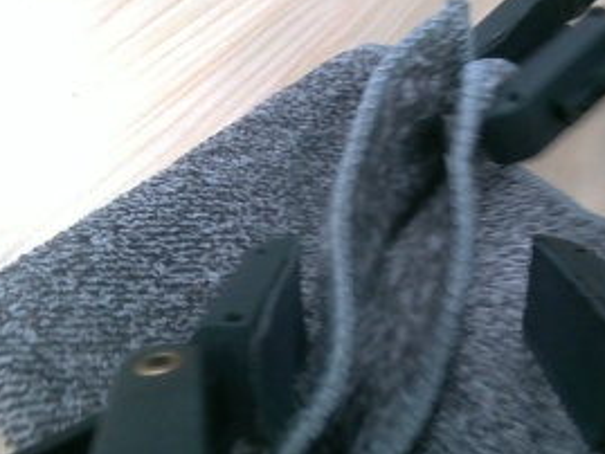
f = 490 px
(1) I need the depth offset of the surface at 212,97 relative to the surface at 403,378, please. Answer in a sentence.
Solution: With the surface at 403,378 set to zero depth, the surface at 212,97 sits at 8.5 cm.
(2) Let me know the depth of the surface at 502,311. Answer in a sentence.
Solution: The camera sees the surface at 502,311 at a depth of 11.2 cm.
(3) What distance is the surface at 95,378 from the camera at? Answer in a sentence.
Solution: The distance between the lens and the surface at 95,378 is 10.0 cm.
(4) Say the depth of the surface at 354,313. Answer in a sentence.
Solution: Measured from the camera, the surface at 354,313 is 10.6 cm away.
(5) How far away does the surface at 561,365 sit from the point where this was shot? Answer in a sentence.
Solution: By my estimate, the surface at 561,365 is 7.8 cm from the camera.
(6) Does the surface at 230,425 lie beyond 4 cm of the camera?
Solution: yes
